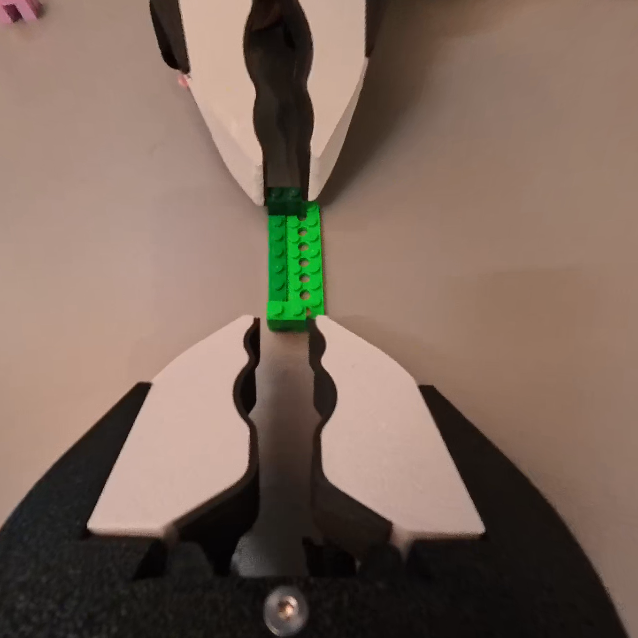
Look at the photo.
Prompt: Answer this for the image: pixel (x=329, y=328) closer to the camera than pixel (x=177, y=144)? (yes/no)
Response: yes

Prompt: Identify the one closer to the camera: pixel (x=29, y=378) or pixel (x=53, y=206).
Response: pixel (x=29, y=378)

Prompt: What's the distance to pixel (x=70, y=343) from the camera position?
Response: 16.2 cm

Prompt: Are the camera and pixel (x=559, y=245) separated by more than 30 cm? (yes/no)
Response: no

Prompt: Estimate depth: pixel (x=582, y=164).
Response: 19.8 cm

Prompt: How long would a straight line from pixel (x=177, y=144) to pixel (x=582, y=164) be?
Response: 20.0 cm

